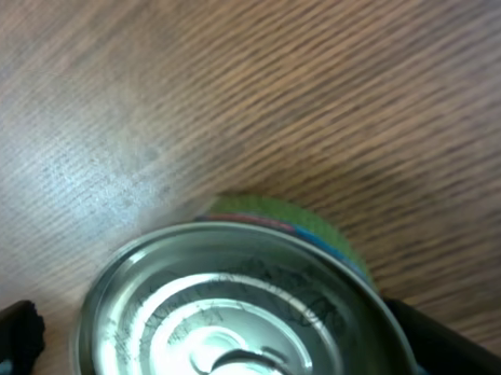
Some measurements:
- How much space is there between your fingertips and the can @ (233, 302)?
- 2.5 centimeters, roughly.
